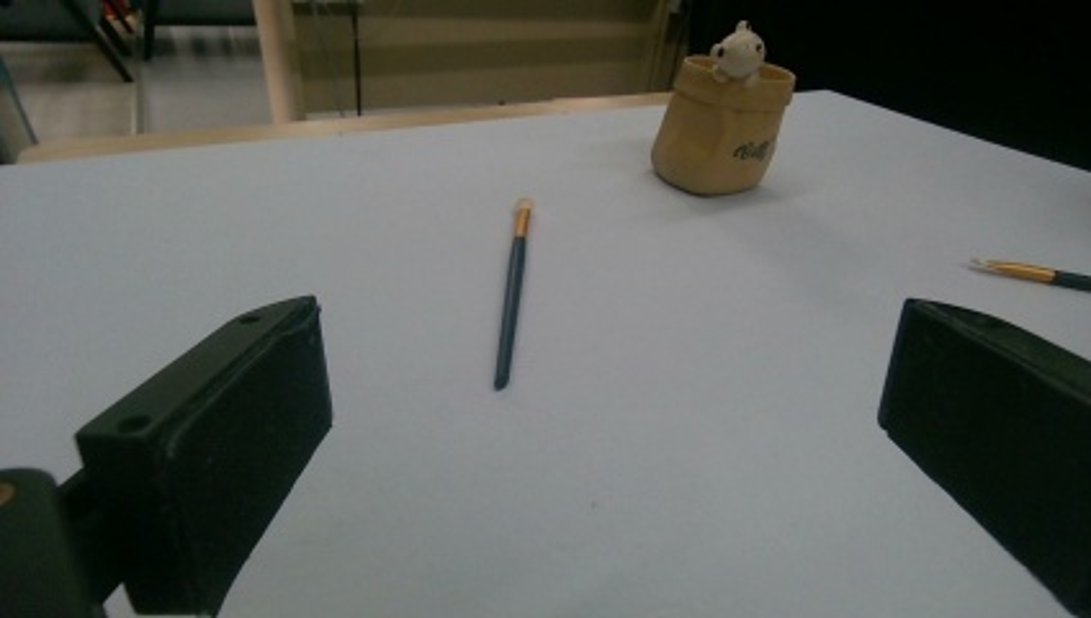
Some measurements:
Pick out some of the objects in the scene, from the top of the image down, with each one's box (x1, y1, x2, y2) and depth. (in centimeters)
- small white plush toy: [710, 21, 767, 88]; 32.4 cm
- brown fabric pot: [651, 57, 795, 196]; 35.7 cm

